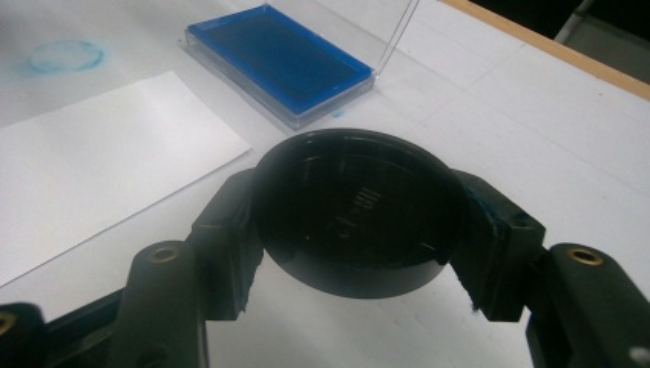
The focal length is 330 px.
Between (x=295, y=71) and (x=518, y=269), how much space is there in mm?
217

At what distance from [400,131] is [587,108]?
0.642 feet

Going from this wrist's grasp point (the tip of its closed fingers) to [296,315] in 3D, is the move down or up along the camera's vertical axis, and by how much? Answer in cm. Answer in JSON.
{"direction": "down", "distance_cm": 5.4}

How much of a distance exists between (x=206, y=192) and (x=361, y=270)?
0.140m

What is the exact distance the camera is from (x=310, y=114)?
231 mm

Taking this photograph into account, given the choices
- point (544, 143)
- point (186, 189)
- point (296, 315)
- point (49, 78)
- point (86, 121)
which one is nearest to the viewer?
point (296, 315)

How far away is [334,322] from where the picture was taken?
0.503 feet

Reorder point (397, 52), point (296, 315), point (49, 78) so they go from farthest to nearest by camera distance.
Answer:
point (397, 52)
point (49, 78)
point (296, 315)

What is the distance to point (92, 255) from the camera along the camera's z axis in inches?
6.20

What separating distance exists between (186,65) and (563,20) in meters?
1.673

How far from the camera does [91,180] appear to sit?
183mm

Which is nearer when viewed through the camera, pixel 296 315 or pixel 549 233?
pixel 296 315

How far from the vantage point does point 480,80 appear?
12.10 inches

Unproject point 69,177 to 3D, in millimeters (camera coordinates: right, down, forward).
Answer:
(-141, -4, 182)

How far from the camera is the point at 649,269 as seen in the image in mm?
197

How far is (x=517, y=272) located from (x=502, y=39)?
1.260 feet

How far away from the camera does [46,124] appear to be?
0.667 feet

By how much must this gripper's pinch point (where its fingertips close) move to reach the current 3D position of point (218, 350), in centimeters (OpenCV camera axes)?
(-5.3, 6.4, 2.7)

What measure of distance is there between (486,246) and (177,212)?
0.513 ft

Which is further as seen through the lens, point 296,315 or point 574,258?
point 296,315

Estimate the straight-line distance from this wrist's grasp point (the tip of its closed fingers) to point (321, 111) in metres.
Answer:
0.139

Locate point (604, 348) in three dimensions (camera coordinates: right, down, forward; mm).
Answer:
(39, 23, 46)

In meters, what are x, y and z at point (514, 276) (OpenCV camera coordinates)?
(0.040, 0.020, 0.070)

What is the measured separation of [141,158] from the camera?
19.7 cm

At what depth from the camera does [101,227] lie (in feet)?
0.547

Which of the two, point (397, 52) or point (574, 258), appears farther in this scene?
point (397, 52)

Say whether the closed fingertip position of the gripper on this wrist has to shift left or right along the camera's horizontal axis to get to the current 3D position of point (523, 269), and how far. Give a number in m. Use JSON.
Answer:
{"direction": "right", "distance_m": 0.033}
